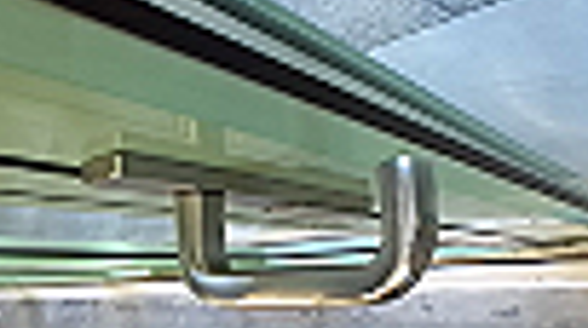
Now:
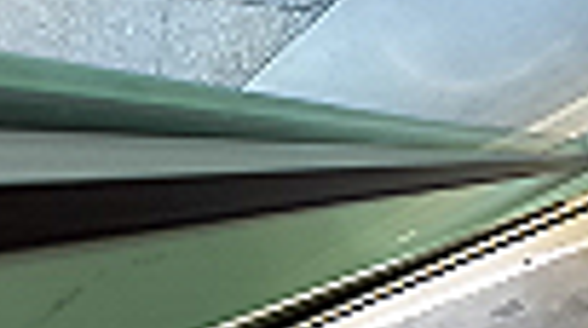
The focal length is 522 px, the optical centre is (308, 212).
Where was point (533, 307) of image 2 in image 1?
[528, 318]
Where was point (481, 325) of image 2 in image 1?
[479, 317]
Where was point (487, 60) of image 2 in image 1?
[576, 109]
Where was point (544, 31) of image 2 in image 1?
out of view
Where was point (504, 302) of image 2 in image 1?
[506, 306]
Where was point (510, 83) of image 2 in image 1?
[587, 135]
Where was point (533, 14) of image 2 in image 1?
out of view
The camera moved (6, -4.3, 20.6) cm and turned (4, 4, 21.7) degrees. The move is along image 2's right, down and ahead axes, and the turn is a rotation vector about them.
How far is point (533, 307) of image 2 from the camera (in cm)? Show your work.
In image 1: (528, 318)
Lens distortion: small
Corrected for the turn = (528, 318) rotated by (-4, -4, -21.7) degrees = (519, 271)
Disparity in y = 271 - 307 = -36 px
Pixels from centre = 271 - 212 = 59 px
Depth = (focal length * move down - pixels from centre * move ahead) / disparity = (522 * (-4.3) - 59 * 20.6) / (-36) = (-2244.6 - 1215.4) / (-36) = -3460 / (-36) = 96.1 cm
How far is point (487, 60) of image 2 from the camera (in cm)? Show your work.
In image 1: (576, 109)
Lens distortion: small
Corrected for the turn = (576, 109) rotated by (-4, -4, -21.7) degrees = (481, 67)
Disparity in y = 67 - 60 = 7 px, too small to triangulate
Estimated depth: about 94.8 cm
